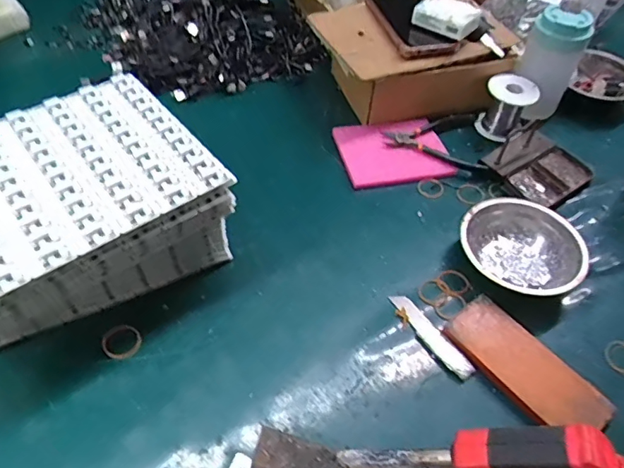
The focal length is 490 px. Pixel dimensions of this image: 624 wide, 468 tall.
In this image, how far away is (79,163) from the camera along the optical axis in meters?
0.438

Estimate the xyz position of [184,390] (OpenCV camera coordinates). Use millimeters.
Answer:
(-114, 140, 442)

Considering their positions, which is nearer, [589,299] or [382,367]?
[382,367]

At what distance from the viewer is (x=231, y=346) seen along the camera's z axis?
1.534 feet

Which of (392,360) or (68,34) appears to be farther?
(68,34)

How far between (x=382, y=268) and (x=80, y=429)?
0.328 m

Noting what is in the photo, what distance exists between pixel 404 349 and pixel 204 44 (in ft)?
1.722

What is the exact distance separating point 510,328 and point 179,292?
1.090 ft

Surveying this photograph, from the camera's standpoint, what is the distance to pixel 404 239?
570mm

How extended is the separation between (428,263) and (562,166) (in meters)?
0.243

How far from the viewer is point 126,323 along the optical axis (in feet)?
1.572

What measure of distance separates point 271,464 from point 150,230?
213mm

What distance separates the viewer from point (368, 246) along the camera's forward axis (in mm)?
562

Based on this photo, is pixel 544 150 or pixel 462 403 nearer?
pixel 462 403

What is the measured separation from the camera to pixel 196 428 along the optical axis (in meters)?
0.422

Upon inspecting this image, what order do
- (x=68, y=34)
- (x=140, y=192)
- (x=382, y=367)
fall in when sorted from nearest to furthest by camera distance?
(x=140, y=192), (x=382, y=367), (x=68, y=34)

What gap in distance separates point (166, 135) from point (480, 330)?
35.2 centimetres

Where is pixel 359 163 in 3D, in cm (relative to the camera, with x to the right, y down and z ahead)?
(6.1, -9.1, 63.7)

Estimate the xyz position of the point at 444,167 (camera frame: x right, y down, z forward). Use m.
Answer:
(0.170, -0.086, 0.634)

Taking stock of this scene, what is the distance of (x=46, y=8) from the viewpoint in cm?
85.0

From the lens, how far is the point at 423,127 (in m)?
0.659

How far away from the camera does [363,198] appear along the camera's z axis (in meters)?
0.596

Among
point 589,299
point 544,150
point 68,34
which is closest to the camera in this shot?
point 589,299
